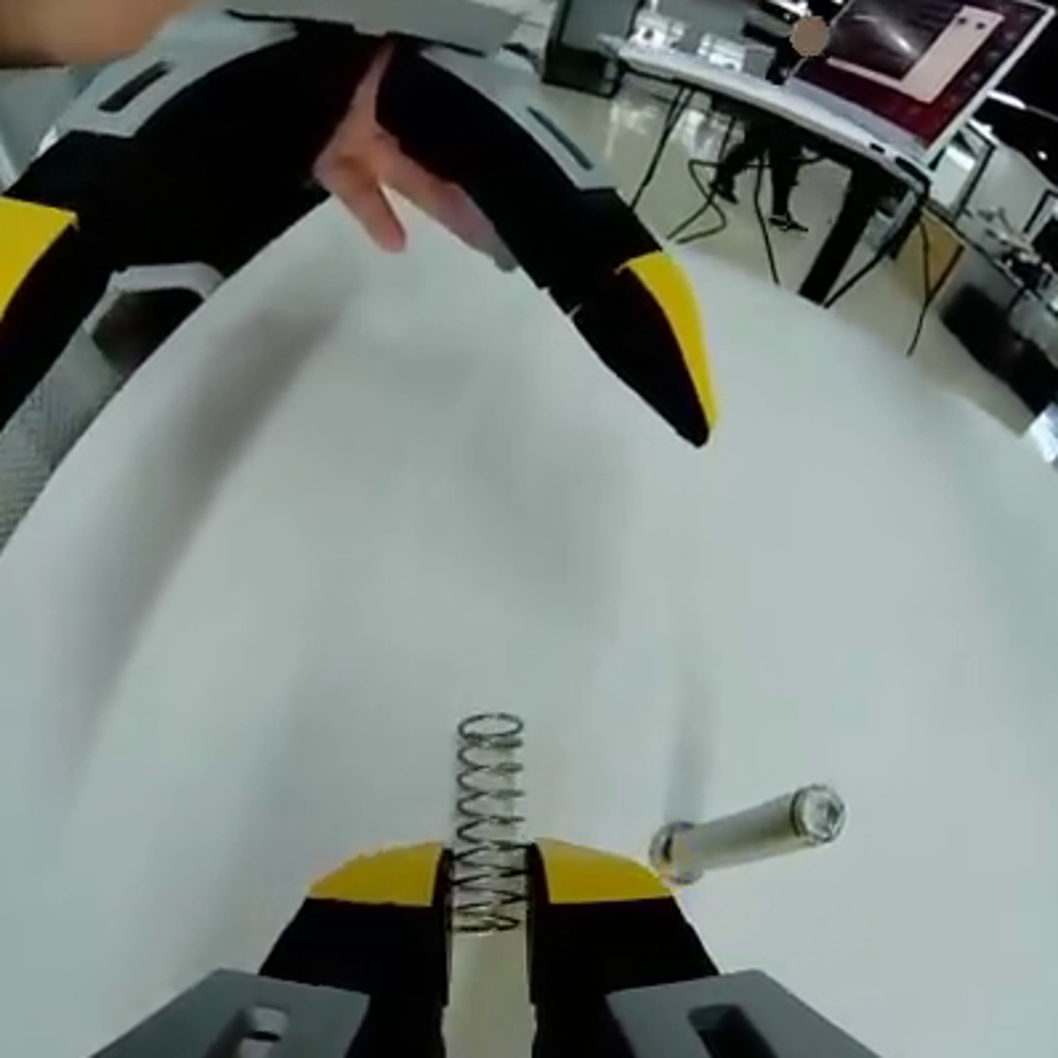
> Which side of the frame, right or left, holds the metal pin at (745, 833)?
right
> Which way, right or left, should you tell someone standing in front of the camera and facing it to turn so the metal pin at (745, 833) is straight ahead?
left
